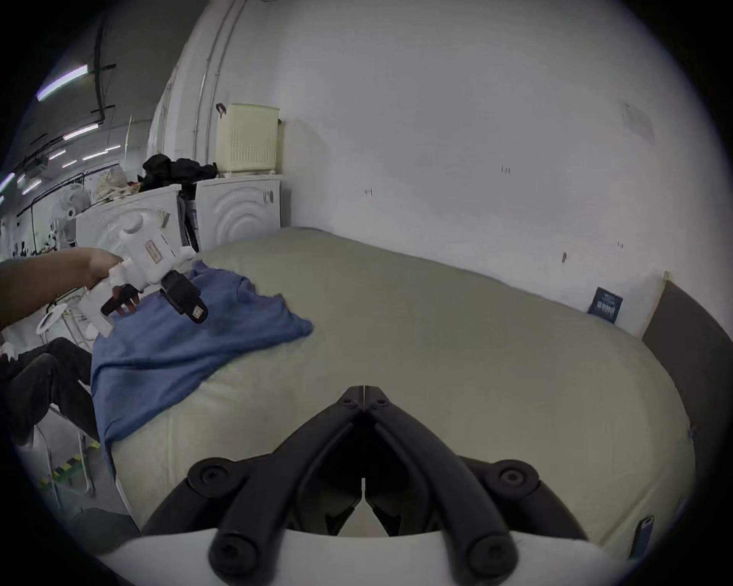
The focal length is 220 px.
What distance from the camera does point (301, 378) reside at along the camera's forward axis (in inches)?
12.24

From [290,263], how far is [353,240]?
19.00 inches

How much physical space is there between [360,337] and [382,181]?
880mm

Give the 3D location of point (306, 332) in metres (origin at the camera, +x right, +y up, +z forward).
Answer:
(-0.118, -0.076, 0.411)

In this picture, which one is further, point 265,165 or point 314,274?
point 265,165

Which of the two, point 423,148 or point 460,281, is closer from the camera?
point 460,281

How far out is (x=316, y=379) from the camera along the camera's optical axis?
1.027 ft

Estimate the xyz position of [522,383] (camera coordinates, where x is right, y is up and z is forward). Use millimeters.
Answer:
(294, -169, 316)

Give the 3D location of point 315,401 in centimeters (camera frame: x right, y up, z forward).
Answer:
(-7.2, -15.4, 27.8)

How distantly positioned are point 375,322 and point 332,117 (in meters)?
1.230

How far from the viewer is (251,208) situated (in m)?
1.100

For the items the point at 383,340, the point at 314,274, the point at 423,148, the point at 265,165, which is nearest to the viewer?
the point at 383,340

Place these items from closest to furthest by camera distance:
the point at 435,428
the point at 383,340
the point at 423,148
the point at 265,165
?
the point at 435,428
the point at 383,340
the point at 423,148
the point at 265,165

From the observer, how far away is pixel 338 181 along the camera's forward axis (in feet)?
3.724

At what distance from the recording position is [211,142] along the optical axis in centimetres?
125.4

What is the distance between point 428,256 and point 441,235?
12.1 cm

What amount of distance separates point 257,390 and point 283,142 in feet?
5.326

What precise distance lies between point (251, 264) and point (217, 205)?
563 millimetres

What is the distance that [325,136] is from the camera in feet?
3.481

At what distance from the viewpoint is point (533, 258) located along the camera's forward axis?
29.17 inches

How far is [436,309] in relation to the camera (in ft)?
1.770

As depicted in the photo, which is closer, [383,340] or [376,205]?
[383,340]

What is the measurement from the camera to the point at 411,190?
37.08 inches
